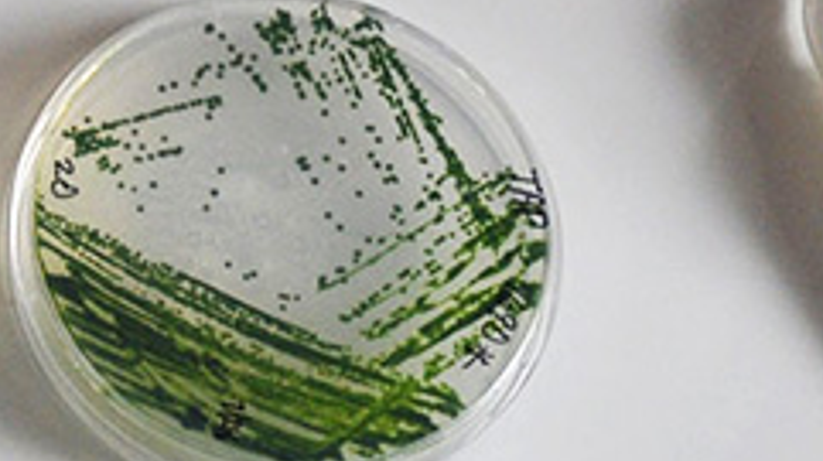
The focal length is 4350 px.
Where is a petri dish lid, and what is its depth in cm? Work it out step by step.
Location: (281, 250)
Edges: (15, 189), (548, 305)
Size in pixels = √((548 − 15)² + (305 − 189)²) = 545 px
Physical size ≈ 8.9 cm
Depth = focal length × physical size ÷ size in pixels = 4350 × 8.9 ÷ 545 = 71.0 cm
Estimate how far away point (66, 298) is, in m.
0.70
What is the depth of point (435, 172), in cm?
71.9
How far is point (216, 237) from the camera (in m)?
0.71
